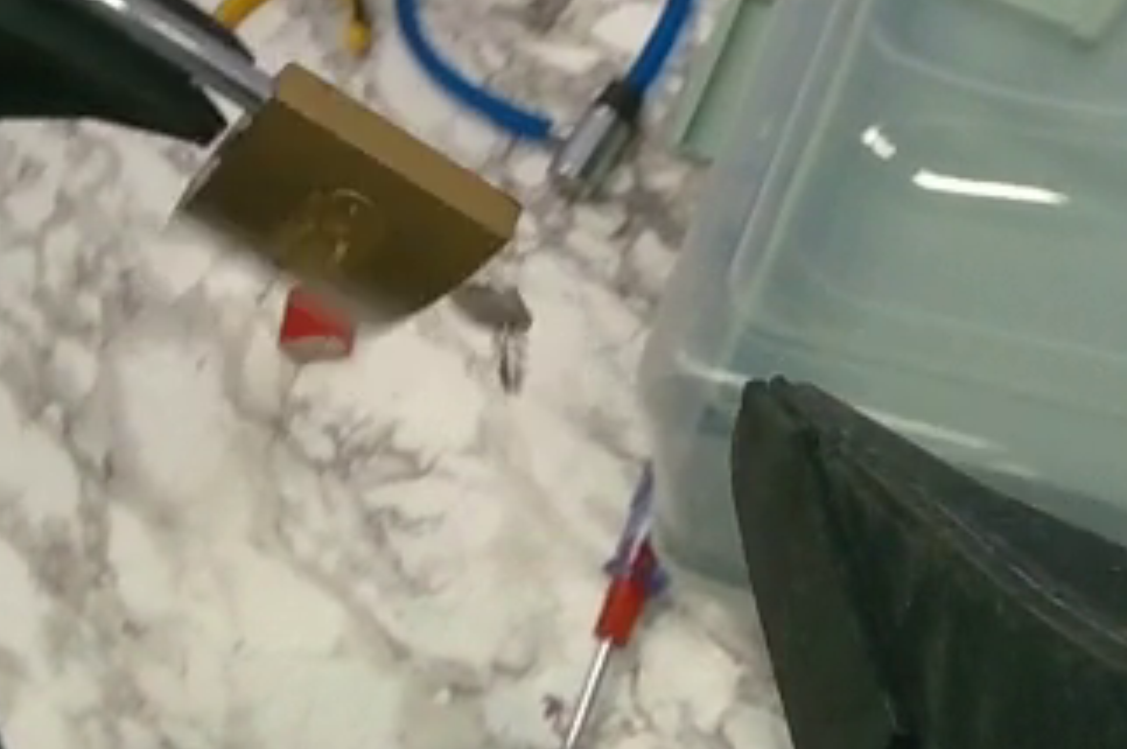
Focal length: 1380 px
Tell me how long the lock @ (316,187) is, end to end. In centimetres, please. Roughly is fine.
5 centimetres.
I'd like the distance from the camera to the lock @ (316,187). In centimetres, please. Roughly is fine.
25 centimetres.
